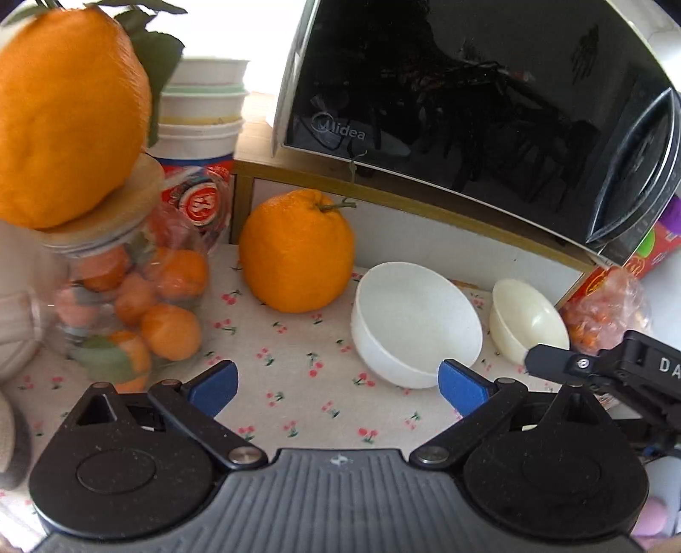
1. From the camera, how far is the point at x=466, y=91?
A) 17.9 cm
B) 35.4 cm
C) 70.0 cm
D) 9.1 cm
A
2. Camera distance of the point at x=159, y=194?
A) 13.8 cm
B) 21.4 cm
A
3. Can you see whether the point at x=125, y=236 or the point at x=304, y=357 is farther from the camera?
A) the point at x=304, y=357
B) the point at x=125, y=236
A
